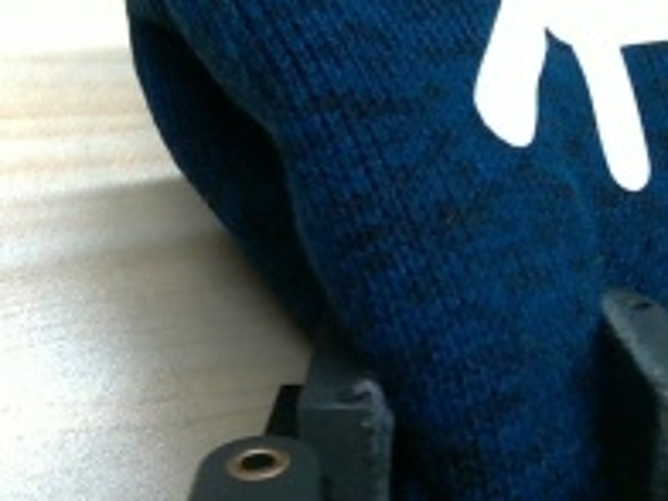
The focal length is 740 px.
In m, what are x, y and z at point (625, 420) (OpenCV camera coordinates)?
(0.032, 0.018, 0.076)

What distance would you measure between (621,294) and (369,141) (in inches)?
1.54

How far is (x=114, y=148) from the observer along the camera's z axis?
13.6 cm

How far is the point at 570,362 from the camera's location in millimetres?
82

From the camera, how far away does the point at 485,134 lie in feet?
0.276

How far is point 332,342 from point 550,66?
0.144 feet

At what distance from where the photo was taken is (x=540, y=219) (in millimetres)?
84

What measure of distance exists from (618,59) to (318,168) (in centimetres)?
4.7

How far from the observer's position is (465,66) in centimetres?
8.6

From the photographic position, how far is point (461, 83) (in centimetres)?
8.5

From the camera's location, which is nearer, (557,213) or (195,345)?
(557,213)

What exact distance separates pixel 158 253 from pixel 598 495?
8.0cm

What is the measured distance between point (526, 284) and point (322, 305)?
0.039m

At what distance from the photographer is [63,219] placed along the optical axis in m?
0.125

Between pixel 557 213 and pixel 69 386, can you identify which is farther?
pixel 69 386

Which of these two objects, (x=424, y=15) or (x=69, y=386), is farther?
(x=69, y=386)

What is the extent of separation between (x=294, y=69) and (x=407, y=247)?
22 mm

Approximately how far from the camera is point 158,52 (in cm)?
9.3

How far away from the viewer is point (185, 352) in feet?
0.391

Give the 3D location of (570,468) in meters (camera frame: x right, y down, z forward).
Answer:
(0.026, 0.024, 0.079)

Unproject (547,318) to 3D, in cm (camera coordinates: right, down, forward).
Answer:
(2.4, 0.8, 8.1)
